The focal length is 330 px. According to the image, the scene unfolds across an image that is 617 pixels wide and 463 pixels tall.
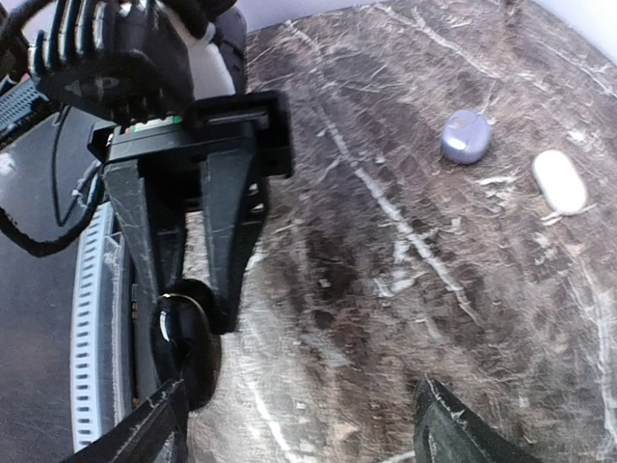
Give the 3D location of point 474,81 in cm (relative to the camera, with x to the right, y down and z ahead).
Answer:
(21.4, -18.4, 33.6)

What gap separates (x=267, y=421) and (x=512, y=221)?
0.26 meters

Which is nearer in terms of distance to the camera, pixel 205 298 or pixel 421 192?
pixel 205 298

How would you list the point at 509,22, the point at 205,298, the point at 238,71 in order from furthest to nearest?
the point at 509,22
the point at 238,71
the point at 205,298

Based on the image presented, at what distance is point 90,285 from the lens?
0.30 m

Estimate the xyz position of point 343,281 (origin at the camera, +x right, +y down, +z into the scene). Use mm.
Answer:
(35, 38, 255)

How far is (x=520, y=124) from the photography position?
0.960 ft

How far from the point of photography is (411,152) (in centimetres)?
30.1

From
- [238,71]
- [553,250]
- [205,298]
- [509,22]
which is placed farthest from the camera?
[509,22]

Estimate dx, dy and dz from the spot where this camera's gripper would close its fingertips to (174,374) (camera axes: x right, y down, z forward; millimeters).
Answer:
(-46, 0, 14)

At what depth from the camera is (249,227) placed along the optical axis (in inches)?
6.64

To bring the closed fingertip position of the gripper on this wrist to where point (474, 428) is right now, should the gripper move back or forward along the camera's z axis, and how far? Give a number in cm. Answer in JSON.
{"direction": "back", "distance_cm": 3.1}

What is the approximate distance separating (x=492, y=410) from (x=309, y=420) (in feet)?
0.43

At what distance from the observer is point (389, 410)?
0.20 metres

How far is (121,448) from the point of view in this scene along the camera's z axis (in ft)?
0.19

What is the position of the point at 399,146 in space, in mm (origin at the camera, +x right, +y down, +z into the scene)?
(99, -85, 308)

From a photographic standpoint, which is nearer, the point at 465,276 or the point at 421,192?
the point at 465,276

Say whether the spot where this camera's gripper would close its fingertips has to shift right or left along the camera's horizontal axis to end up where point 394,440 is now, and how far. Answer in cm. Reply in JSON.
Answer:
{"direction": "right", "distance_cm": 6.5}

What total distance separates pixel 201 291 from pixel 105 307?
8.89 inches

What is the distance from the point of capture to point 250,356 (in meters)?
0.24

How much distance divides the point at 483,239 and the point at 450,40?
1.057 feet

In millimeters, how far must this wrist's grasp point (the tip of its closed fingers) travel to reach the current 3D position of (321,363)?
142

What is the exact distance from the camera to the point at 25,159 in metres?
0.48

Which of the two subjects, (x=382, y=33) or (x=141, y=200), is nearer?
(x=141, y=200)

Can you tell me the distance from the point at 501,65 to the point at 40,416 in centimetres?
69.1

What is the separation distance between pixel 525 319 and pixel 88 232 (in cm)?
44.8

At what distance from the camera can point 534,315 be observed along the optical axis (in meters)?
0.21
